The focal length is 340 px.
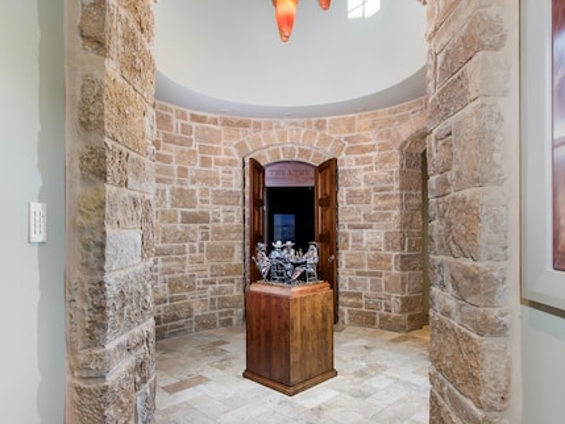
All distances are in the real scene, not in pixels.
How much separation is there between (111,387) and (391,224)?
3.65 meters

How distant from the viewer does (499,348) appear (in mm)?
988

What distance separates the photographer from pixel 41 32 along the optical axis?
1.07 m

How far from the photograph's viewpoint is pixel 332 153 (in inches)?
178

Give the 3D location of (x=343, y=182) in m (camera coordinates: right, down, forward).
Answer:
(0.79, -0.37, 4.46)

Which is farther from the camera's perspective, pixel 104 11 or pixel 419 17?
pixel 419 17

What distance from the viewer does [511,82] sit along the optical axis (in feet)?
3.40

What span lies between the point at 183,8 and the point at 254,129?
1.53 m

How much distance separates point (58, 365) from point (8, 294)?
282 millimetres

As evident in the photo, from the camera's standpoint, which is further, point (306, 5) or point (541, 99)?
point (306, 5)

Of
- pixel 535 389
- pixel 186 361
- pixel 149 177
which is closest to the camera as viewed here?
pixel 535 389

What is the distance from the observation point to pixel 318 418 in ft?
7.01

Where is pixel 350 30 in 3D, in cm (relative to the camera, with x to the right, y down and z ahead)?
(79, -204, 399)

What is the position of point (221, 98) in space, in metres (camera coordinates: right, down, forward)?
(-0.68, -1.27, 3.97)

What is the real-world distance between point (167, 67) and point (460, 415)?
3.57 meters

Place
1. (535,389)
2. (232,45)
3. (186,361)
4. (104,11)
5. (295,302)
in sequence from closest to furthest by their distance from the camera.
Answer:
(535,389) < (104,11) < (295,302) < (186,361) < (232,45)

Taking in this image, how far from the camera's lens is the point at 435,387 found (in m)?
1.30

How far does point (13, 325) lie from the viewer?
946 mm

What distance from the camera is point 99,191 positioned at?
3.50ft

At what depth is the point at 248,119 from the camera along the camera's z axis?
4606mm

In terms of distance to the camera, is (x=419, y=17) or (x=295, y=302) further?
(x=419, y=17)

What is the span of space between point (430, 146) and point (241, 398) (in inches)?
83.4

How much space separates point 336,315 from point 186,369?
2108mm
